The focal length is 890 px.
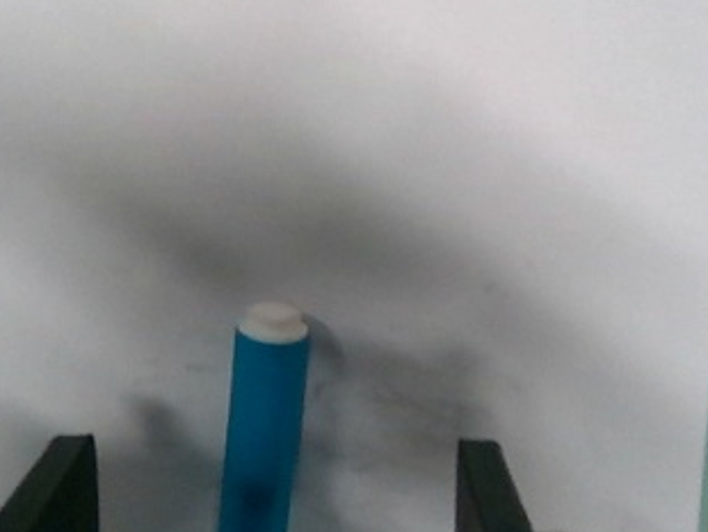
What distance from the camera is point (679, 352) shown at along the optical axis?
20.5 cm

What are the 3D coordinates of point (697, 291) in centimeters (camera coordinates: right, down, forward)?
(7.7, 0.5, 20.2)

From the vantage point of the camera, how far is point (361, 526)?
0.699 feet

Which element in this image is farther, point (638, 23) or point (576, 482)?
point (576, 482)

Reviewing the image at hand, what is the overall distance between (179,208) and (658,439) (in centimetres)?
12.1

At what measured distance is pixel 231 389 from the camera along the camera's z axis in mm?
199

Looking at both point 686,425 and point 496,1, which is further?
point 686,425

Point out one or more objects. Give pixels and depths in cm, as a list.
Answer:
- blue marker (256, 503): 19.8 cm

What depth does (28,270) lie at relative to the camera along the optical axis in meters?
0.20

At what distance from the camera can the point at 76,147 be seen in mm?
192

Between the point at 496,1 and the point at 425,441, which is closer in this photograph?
the point at 496,1

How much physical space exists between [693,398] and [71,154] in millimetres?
151

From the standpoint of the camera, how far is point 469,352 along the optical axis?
0.670ft

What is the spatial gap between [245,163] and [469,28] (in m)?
0.06

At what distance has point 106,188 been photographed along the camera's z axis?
0.638 feet

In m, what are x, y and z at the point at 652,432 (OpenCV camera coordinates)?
(0.068, 0.038, 0.209)

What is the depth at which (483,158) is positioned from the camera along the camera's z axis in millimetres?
194

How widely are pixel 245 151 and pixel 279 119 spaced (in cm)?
1.0
